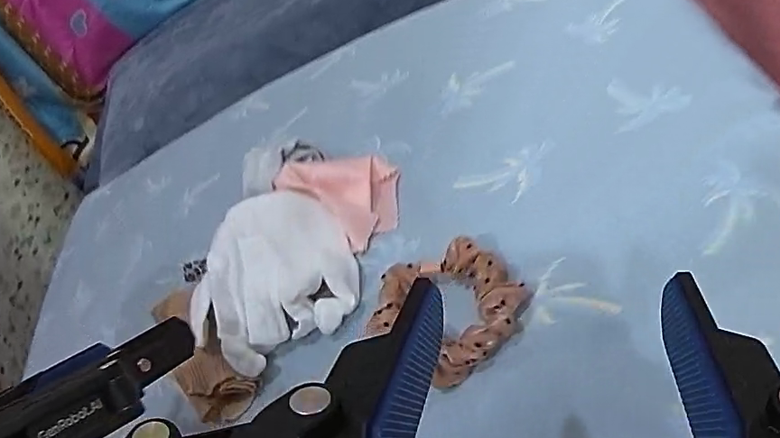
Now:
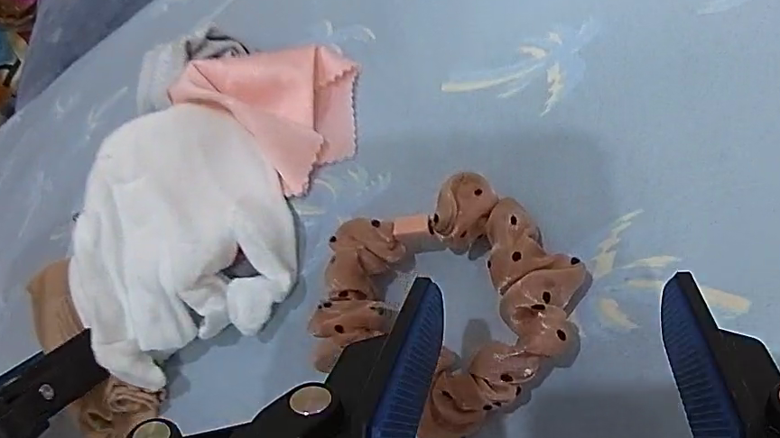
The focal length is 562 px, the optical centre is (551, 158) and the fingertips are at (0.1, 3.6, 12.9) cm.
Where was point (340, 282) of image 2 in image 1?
[388, 299]
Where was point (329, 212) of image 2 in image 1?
[381, 261]
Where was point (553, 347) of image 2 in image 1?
[505, 329]
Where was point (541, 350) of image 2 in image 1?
[497, 330]
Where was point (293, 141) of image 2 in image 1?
[358, 216]
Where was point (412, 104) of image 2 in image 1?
[433, 196]
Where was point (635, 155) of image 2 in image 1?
[566, 225]
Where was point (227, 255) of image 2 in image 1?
[315, 284]
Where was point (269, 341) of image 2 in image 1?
[338, 340]
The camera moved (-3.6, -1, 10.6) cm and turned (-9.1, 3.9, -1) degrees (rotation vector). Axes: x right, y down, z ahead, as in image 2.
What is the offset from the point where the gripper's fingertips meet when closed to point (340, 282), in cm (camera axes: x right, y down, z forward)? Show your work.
Same point in image 1: (388, 299)
Lens distortion: noticeable, but triangulation still works here
Corrected for the turn = (388, 299) rotated by (9.1, -3.9, 1) degrees = (349, 206)
Parallax in y = 206 - 282 = -76 px
Pixels from centre = 206 - 158 = 48 px
Depth = (focal length * move down - pixels from centre * move ahead) / parallax = (562 * (-1) - 48 * 10.6) / (-76) = (-562 - 508.8) / (-76) = -1070.8 / (-76) = 14.1 cm
Right of the camera ~ -5.7 cm
Down from the camera ~ 3.3 cm
From the fingertips = (right, down, depth) - fingertips = (-5.7, 3.3, 14.1) - (0.1, 3.6, 12.9) = (-5.8, -0.3, 1.2) cm
Between the fingers? no
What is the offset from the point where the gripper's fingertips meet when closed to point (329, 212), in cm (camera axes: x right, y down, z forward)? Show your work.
Same point in image 1: (381, 261)
Lens distortion: too large to triangulate
Estimated depth ~ 17.9 cm
Right of the camera ~ -7.5 cm
Down from the camera ~ 1.8 cm
From the fingertips = (right, down, depth) - fingertips = (-7.5, 1.8, 17.9) - (0.1, 3.6, 12.9) = (-7.6, -1.8, 5.0) cm
Between the fingers? no
